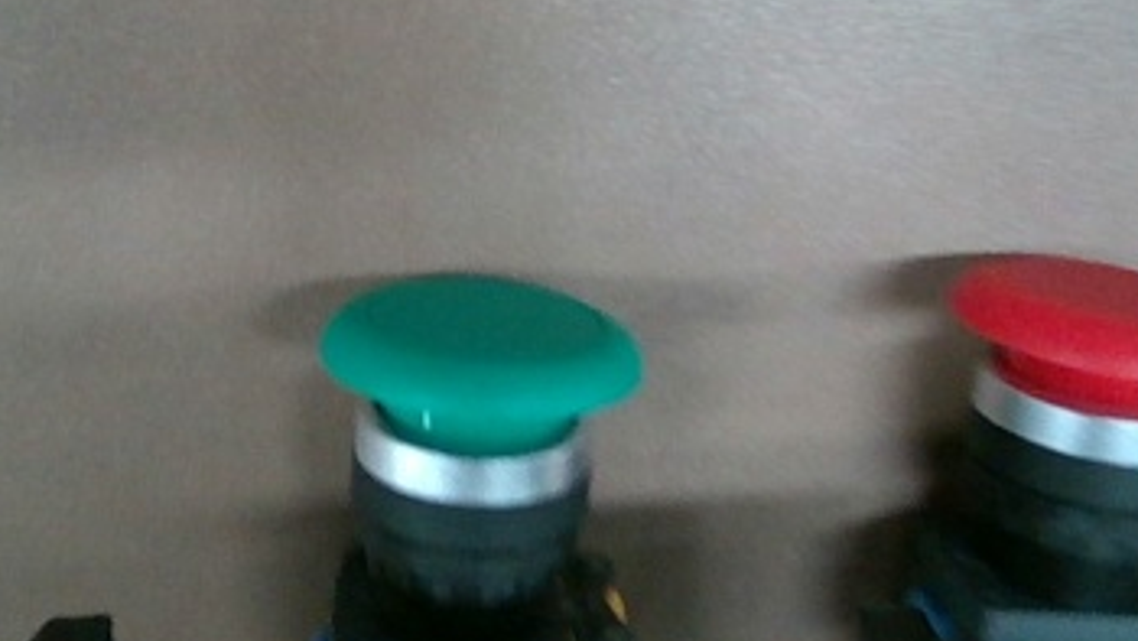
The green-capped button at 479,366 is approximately 1.5 inches in width.
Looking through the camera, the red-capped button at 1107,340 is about 5.8 inches away.
